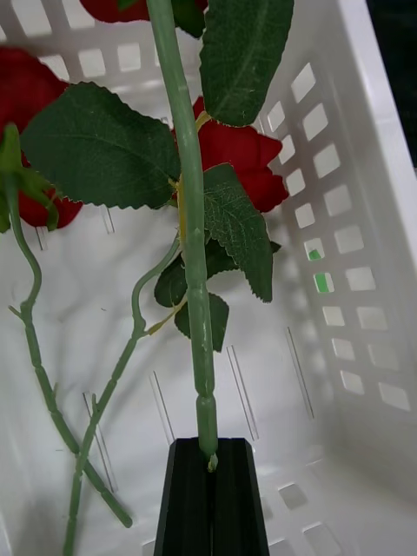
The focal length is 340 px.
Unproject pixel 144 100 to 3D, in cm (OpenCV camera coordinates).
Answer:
(-4.5, -13.4, 25.5)

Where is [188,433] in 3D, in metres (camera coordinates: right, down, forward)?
(-0.011, 0.111, 0.245)

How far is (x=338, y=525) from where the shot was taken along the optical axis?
206 millimetres

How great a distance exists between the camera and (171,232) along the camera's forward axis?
0.822 feet

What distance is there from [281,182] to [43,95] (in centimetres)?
13.9

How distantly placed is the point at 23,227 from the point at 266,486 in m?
0.25

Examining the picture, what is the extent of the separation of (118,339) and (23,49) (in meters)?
0.19

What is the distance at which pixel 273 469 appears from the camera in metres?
0.25

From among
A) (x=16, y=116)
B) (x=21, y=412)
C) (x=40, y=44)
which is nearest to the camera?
(x=16, y=116)

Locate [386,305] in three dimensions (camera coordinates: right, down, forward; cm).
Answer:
(10.4, 1.5, 19.5)

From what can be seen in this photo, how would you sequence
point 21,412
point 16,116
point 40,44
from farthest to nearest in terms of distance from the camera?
point 21,412
point 40,44
point 16,116

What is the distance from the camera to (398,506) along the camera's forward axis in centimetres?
20.5

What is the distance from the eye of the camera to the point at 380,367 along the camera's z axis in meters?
0.21

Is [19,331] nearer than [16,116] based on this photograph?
No

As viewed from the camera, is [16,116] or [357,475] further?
[357,475]

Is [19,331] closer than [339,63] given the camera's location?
No

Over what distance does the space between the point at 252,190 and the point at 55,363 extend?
0.17 meters

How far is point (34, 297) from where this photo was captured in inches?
9.14

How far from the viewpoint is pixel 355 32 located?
166 millimetres

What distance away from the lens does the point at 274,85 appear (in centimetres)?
23.1

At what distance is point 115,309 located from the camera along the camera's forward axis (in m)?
0.24

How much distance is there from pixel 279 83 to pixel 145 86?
99 millimetres

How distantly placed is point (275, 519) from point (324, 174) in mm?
227
